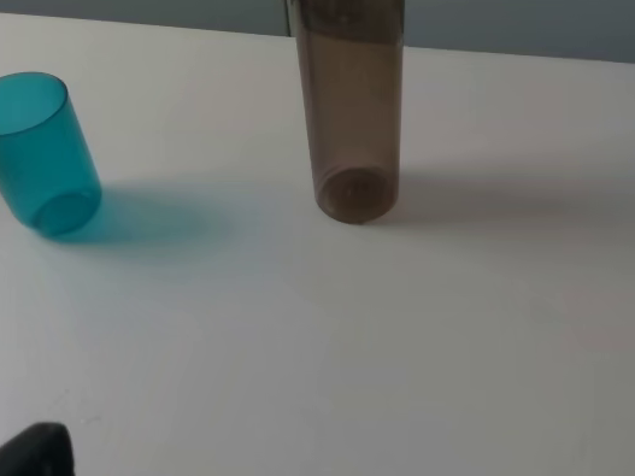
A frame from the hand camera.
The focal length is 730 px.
1. Estimate the distance that separates the bottle located at (348, 92) and the teal cup located at (33, 150). [mm]
Roughly 201 millimetres.
2. Estimate the distance that separates point (446, 113) and point (184, 233). [mm]
Roughly 226 millimetres.
3. Estimate the distance that separates point (416, 280) and point (553, 62). [mm]
Roughly 268 millimetres.
4. Estimate the distance that separates point (25, 105) and point (36, 303). [mm]
Roughly 134 millimetres.
5. Quick one: depth of the teal cup located at (33, 150) (mm)?
Roughly 468 millimetres.
